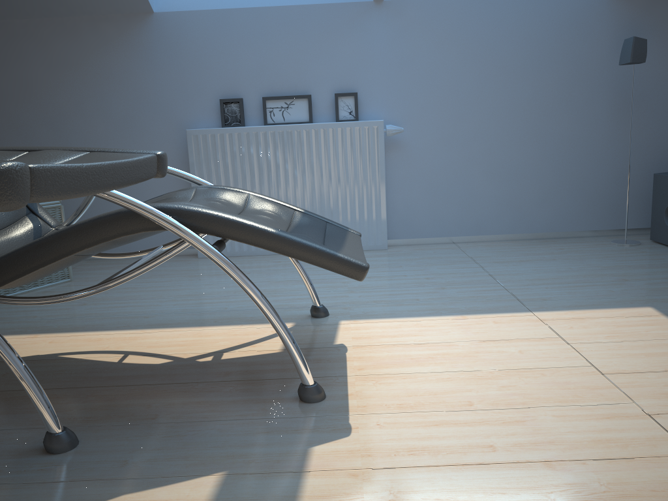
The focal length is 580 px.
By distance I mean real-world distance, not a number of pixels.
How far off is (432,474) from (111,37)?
3.31 meters

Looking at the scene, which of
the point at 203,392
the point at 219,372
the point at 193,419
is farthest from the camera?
the point at 219,372

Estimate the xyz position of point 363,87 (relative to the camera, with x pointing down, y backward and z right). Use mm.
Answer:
(-1006, -3576, 183)

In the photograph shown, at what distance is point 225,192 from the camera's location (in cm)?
207

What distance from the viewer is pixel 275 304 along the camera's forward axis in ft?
8.29

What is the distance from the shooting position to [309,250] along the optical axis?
1.58 metres

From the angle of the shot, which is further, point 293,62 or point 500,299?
point 293,62

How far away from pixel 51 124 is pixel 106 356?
2.23 meters

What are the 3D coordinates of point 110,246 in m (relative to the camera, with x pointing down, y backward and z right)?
(-0.01, -1.75, -0.68)

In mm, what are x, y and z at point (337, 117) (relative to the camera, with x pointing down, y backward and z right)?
(-816, -3557, 22)

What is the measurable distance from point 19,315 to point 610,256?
2.96 meters

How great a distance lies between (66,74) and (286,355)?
8.67 ft

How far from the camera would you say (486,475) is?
1.20 m

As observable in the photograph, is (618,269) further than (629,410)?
Yes

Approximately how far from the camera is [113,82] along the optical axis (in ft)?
11.7

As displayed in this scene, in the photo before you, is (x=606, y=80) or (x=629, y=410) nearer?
(x=629, y=410)

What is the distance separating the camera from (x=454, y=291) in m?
2.61

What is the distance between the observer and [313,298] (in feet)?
7.61

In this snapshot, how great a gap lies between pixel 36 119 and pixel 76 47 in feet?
1.71

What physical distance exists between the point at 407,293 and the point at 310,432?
1291 millimetres

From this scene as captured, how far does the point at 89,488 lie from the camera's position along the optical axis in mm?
1218

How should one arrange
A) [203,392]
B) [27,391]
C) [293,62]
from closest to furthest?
[27,391] → [203,392] → [293,62]

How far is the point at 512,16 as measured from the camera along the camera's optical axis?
11.5ft
